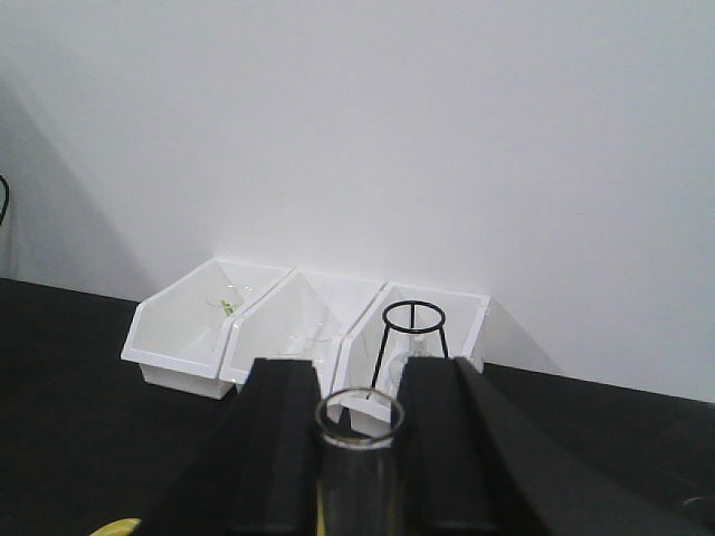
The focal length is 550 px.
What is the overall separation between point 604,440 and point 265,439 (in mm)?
702

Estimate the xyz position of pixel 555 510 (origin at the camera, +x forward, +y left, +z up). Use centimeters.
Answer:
(6.7, -2.4, -3.1)

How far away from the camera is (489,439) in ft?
0.288

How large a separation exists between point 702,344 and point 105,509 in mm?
749

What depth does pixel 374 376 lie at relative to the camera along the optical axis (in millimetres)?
725

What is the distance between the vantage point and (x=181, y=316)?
868 mm

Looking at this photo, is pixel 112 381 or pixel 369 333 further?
pixel 112 381

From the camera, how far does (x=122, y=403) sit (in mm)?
770

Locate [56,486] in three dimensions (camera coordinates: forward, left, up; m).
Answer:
(0.631, 0.343, -0.267)

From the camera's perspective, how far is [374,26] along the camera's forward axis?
0.722 m

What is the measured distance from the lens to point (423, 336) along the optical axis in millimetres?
714

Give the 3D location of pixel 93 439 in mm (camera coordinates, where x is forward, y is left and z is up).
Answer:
(703, 336, -238)

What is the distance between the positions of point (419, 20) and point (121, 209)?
0.619 metres

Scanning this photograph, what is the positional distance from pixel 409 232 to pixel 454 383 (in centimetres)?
70.6

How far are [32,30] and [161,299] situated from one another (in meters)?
0.509

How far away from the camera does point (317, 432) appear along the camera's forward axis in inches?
3.81

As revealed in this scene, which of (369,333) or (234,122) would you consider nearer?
(369,333)

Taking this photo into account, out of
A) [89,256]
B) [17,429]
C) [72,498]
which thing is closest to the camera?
[72,498]

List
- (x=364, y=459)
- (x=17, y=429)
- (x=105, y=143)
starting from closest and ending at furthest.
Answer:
(x=364, y=459) → (x=17, y=429) → (x=105, y=143)

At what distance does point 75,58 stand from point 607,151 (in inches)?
32.35

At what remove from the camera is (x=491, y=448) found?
8.6cm

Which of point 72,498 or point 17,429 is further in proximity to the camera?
point 17,429

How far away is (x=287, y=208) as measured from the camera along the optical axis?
0.870m
